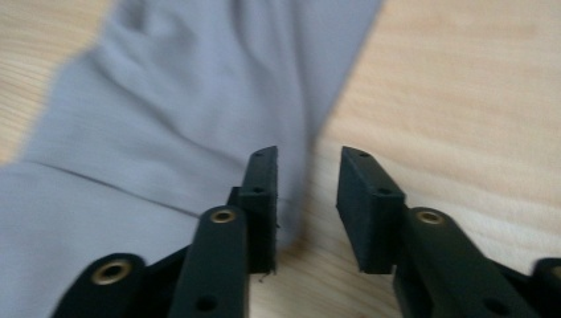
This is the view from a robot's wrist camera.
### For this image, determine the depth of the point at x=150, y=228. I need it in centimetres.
14.5 cm

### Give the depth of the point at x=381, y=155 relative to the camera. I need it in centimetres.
14.4 cm

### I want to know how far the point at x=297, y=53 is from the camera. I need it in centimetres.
18.7 cm

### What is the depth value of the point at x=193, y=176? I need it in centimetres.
15.3 cm

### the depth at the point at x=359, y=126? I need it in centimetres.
15.4 cm

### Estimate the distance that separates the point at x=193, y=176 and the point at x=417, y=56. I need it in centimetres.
14.8 cm

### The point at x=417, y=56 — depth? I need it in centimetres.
17.2 cm

